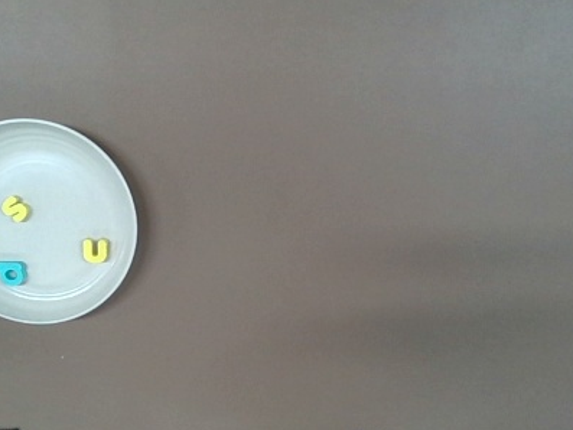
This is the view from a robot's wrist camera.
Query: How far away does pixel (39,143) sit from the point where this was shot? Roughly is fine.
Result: Close to 51 cm.
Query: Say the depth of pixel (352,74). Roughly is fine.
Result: Looks like 54 cm.
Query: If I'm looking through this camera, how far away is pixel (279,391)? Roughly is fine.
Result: Approximately 59 cm.
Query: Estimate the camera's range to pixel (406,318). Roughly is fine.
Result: It's about 59 cm away.
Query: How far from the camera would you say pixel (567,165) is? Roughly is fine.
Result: It's 58 cm away.
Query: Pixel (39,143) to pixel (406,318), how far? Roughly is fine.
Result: Approximately 40 cm.
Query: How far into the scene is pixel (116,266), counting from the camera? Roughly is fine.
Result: About 53 cm.
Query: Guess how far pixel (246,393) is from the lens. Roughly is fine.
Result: About 59 cm from the camera.
